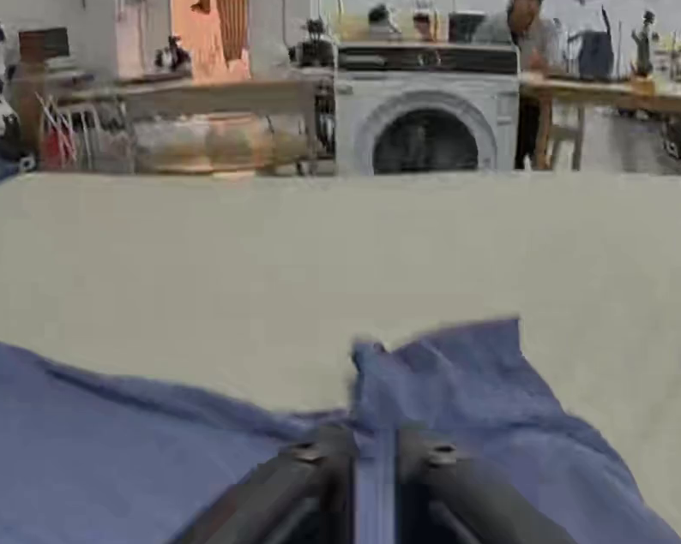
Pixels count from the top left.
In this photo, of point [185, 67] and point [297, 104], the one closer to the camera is point [297, 104].
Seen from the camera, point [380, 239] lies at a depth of 70 cm.
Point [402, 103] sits 143 cm from the camera.
